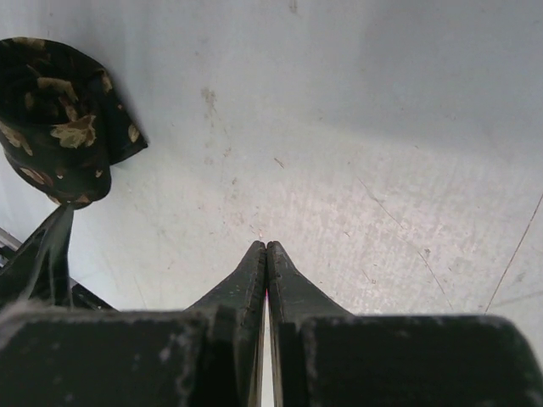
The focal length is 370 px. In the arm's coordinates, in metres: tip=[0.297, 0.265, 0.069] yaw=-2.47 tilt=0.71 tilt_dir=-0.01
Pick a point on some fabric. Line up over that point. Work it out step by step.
Fabric: at (67, 133)
Where the gripper would land: (329, 194)
Error right in the picture ≈ -0.150 m
Error up in the picture ≈ 0.025 m
Picture right, in the arm's axes = (cos(yaw), sin(yaw)) = (cos(-2.47), sin(-2.47)) = (-0.783, -0.622)
Picture up, in the arm's axes = (-sin(yaw), cos(yaw)) = (0.622, -0.783)
Move = error right × picture right + error up × picture up = -0.150 × (-0.783, -0.622) + 0.025 × (0.622, -0.783) = (0.133, 0.074) m
Goal = tip + move = (0.297, 0.265) + (0.133, 0.074) = (0.430, 0.339) m
Distance to move = √(0.133² + 0.074²) = 0.152 m
Lined up to begin with (within 0.02 m)? 0.152 ≥ 0.02, so no
